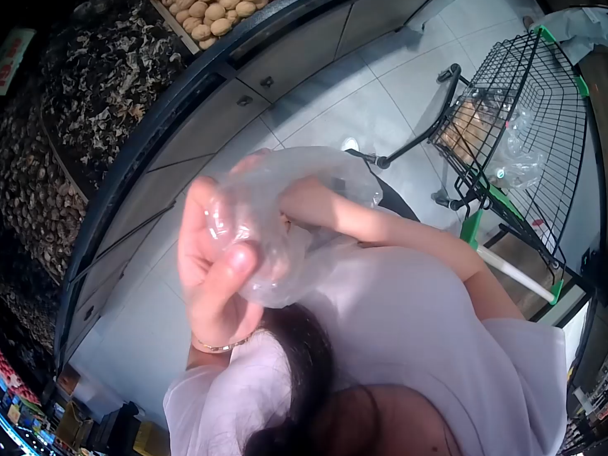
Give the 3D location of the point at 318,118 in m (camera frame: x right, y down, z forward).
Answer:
(0.060, -0.530, 1.155)

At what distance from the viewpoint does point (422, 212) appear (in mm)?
1285

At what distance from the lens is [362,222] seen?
25.8 cm

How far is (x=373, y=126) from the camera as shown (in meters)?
1.148

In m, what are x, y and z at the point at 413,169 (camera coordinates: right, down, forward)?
(0.562, -0.314, 1.219)

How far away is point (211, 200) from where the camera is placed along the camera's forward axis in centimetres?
12.0

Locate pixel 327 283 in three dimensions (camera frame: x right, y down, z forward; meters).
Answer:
(0.019, 0.046, 0.206)

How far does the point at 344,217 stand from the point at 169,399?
29.2 cm

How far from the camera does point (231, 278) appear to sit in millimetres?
123

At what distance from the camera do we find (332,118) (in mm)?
1149

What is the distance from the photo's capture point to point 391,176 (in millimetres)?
1213

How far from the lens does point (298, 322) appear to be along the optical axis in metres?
0.166

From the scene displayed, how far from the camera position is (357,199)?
11.99 inches
